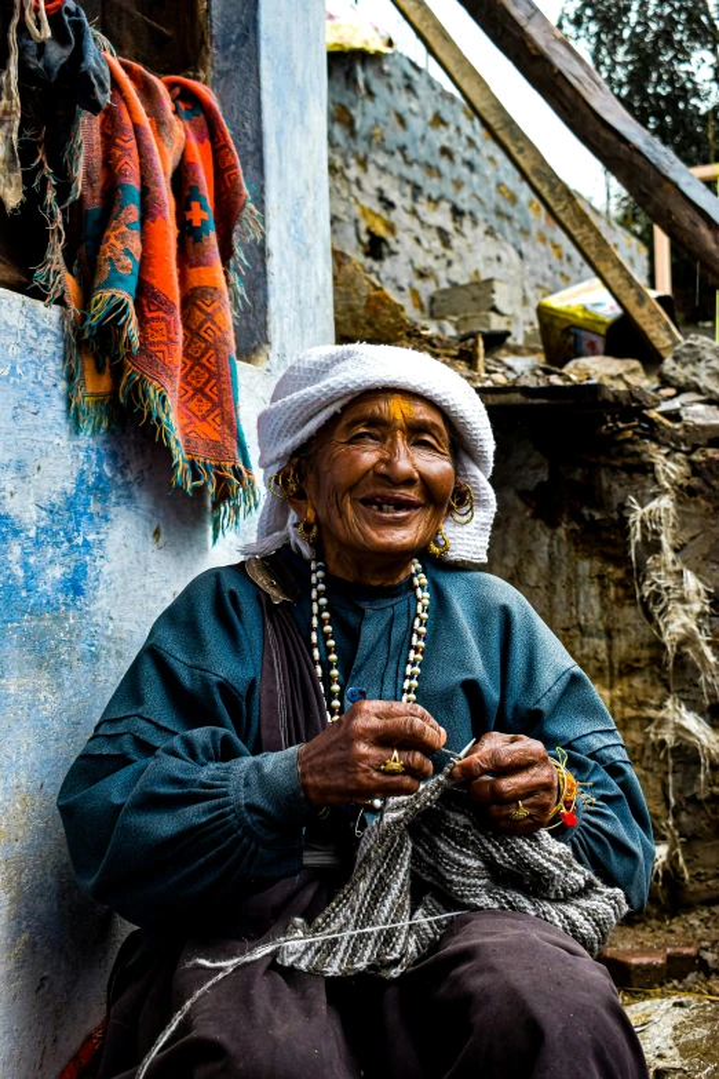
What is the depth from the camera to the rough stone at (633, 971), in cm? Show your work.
Edges: (601, 960), (666, 960)
Real size across the view ≈ 22.4 cm
Size in pixels = 666 - 601 = 65 px
Focal length ≈ 1040 px
Distance = focal length * real size / size in pixels = 1040 * 22.4 / 65 = 358.4 cm
